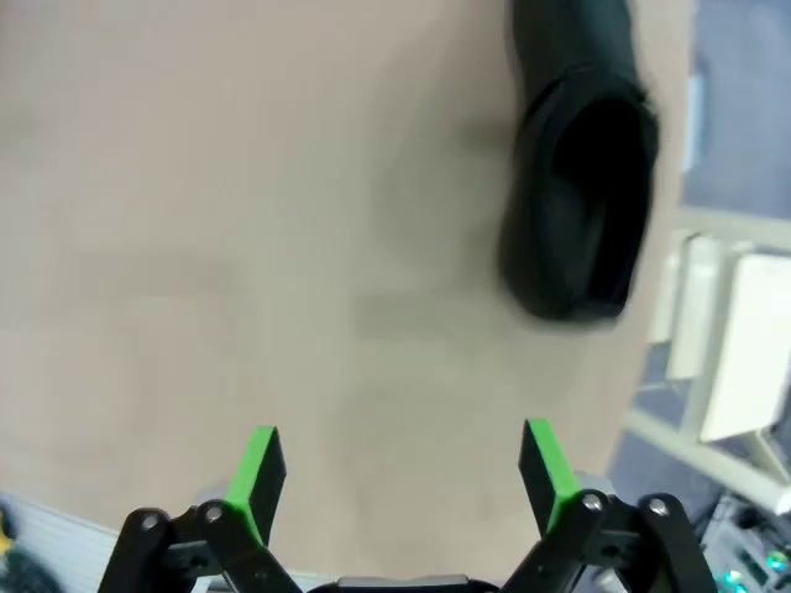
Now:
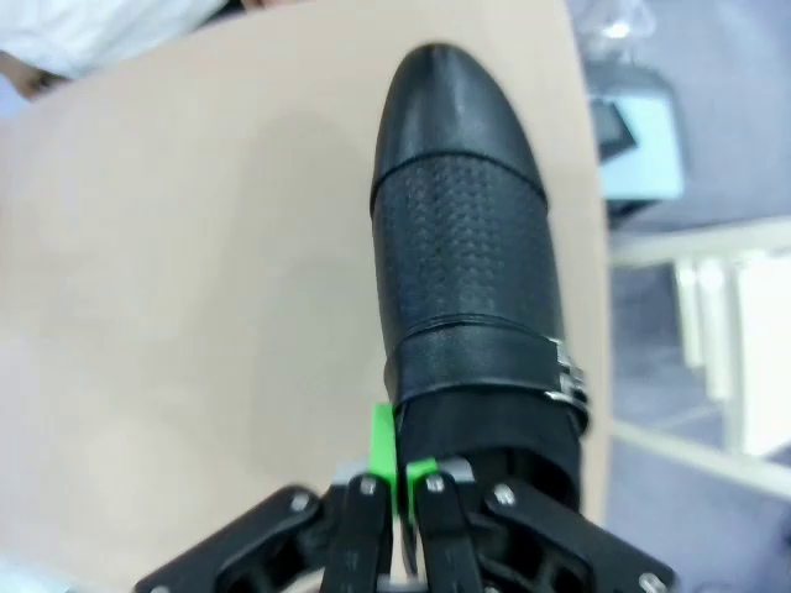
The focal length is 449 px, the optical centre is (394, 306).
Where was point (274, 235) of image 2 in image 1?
[351, 77]
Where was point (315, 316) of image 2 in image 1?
[379, 177]
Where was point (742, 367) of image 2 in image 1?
[722, 345]
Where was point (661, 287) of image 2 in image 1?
hidden
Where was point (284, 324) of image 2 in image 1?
[339, 179]
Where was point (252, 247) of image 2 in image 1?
[320, 85]
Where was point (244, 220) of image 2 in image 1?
[316, 53]
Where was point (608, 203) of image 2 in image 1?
hidden
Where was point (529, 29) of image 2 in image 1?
out of view
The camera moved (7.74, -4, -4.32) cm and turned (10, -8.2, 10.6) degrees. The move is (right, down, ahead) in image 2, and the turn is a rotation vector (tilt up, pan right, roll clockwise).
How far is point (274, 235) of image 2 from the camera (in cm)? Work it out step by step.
In image 1: (351, 77)
Lens distortion: too large to triangulate
Depth by eye ≈ 31.9 cm
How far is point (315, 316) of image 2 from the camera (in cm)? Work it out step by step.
In image 1: (379, 177)
Lens distortion: small
Corrected for the turn = (379, 177) rotated by (-10, 8.2, -10.6) degrees = (427, 257)
Disparity in x = 427 - 315 = 112 px
Pixels from centre = 427 - 394 = 33 px
Depth = (focal length * move right - pixels from centre * move ahead) / disparity = (449 * 7.74 - 33 * (-4.32)) / 112 = (3475.26 - (-142.56)) / 112 = 3617.82 / 112 = 32.3 cm
